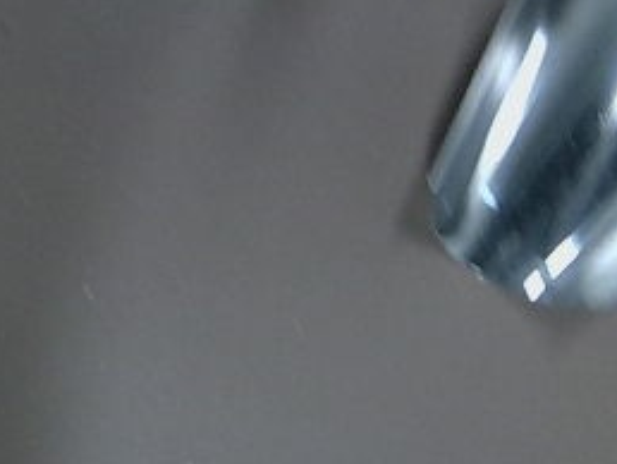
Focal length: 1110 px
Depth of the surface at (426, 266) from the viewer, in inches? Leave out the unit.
14.8
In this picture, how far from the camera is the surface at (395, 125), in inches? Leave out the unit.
14.6
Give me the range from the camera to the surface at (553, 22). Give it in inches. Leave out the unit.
13.6
